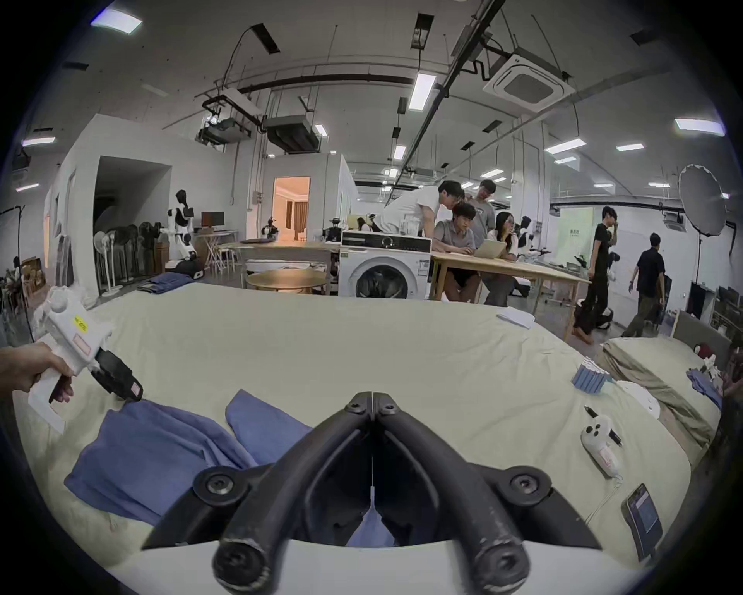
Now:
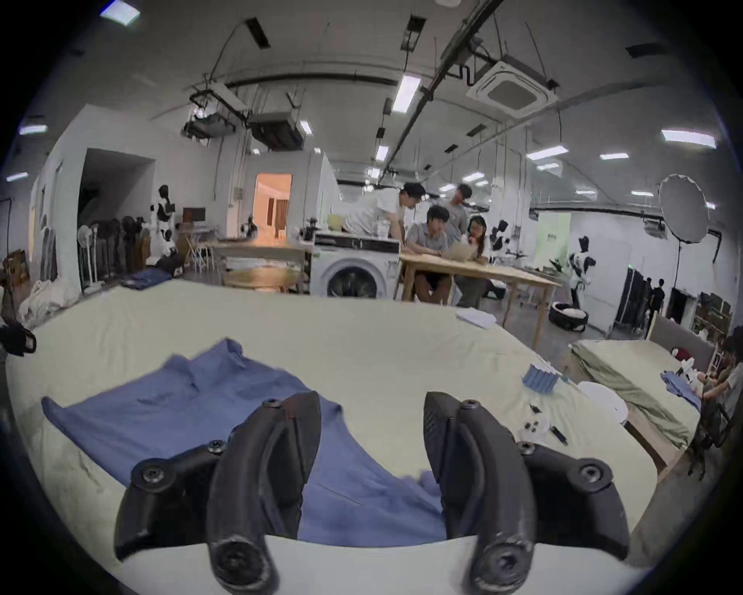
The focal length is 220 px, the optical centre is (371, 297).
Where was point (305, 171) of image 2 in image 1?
[323, 173]
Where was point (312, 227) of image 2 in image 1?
[335, 227]
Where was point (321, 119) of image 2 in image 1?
[336, 121]
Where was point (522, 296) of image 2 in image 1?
[546, 294]
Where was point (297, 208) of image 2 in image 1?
[317, 210]
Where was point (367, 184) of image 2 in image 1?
[384, 184]
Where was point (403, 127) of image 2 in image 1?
[419, 126]
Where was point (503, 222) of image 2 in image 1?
[526, 218]
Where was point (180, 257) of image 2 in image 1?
[200, 261]
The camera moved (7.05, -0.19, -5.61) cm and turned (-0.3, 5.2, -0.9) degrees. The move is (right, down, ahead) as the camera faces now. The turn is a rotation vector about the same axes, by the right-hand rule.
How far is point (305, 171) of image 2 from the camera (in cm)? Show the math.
Match in image 1: (323, 173)
Lens distortion: too large to triangulate
Depth by eye ≈ 539.3 cm
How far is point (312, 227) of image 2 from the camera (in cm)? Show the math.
Match in image 1: (335, 227)
Lens distortion: small
Corrected for the turn = (335, 227) rotated by (0.3, -5.2, 0.9) degrees = (315, 224)
Shift in x = 315 - 312 = 3 px, too small to triangulate
Depth by eye ≈ 268.3 cm
